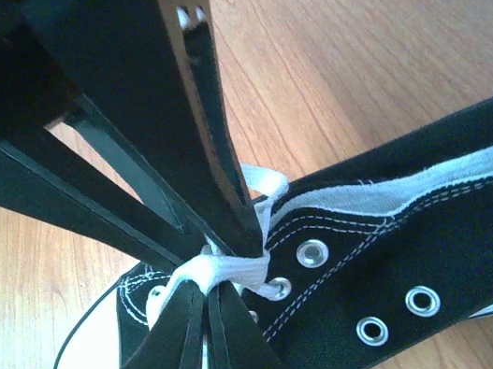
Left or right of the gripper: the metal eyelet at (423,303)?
right
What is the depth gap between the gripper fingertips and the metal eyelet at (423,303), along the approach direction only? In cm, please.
0.9
